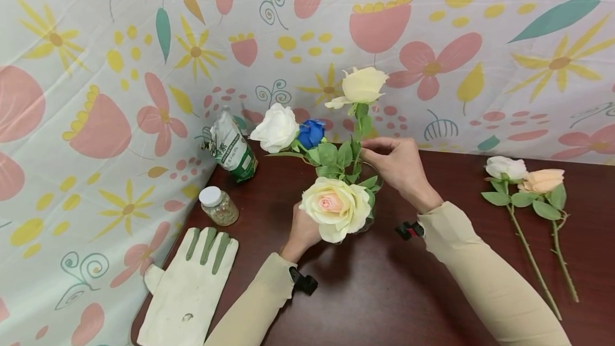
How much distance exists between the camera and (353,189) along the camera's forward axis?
0.32m

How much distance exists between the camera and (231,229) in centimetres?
60.8

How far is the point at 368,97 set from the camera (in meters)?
0.39

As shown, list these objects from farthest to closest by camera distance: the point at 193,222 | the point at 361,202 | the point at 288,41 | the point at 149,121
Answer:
the point at 193,222 > the point at 288,41 > the point at 149,121 > the point at 361,202

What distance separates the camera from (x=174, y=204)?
55.3cm

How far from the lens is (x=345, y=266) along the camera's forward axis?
530 millimetres

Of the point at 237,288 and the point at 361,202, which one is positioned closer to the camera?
the point at 361,202

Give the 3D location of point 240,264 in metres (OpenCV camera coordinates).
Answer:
(-0.143, 0.217, 0.550)

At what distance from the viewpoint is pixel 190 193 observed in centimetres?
60.4

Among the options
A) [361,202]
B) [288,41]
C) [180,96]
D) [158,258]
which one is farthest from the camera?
[158,258]

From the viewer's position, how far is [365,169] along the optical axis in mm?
488

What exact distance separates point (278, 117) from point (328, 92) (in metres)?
0.23

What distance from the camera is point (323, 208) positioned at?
1.020 feet

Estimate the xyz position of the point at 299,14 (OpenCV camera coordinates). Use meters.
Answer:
(-0.013, -0.277, 0.405)

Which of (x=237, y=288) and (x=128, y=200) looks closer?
(x=128, y=200)

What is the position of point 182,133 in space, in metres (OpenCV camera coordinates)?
(-0.252, -0.088, 0.512)

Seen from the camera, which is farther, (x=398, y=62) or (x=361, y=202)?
(x=398, y=62)

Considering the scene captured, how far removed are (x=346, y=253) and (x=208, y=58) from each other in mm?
539

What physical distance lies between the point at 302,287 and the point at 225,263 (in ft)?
0.58

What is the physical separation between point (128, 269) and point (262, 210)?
0.29 m

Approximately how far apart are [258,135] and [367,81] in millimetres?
181

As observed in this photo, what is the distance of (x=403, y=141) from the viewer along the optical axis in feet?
1.35

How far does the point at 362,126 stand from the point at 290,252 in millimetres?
279
